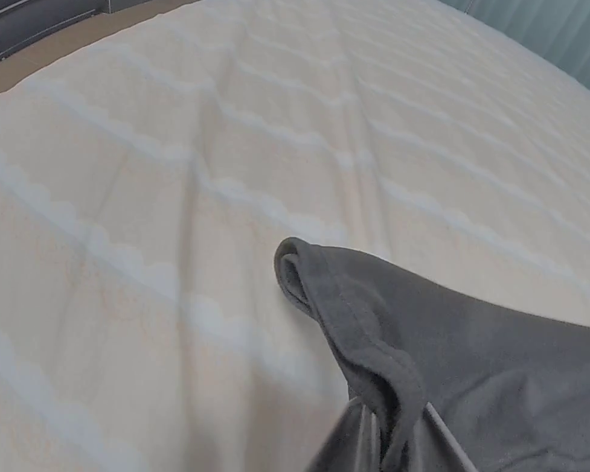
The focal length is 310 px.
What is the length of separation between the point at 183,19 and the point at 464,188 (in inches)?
14.71

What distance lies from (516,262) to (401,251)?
9.7 cm

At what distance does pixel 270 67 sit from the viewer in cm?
31.4

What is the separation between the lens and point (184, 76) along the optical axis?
274 mm

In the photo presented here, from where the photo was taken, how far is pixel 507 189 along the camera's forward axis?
0.245 m

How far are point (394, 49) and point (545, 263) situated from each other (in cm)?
37.9

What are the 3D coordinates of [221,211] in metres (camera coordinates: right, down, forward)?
(-0.044, -0.014, 0.192)

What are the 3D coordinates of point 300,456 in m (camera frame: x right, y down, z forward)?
(-0.003, 0.092, 0.117)

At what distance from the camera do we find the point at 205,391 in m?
0.131

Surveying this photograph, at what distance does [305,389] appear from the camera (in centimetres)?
13.5

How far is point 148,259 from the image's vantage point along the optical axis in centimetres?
16.6

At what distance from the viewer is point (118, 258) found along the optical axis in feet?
0.539

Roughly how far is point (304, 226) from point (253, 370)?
8.9 centimetres

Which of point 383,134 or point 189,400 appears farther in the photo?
point 383,134

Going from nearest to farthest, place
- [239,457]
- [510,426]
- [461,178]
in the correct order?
[239,457]
[510,426]
[461,178]

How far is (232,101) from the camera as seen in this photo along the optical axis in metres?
0.266

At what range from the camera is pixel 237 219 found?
0.622 feet

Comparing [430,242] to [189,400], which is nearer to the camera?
[189,400]

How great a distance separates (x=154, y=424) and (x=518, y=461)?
0.193 meters

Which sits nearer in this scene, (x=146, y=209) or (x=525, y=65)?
(x=146, y=209)

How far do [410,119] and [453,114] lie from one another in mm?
71

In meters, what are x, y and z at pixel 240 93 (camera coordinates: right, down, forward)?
(-0.054, -0.126, 0.275)

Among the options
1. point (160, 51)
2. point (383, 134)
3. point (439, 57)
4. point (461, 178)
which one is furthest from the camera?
point (439, 57)
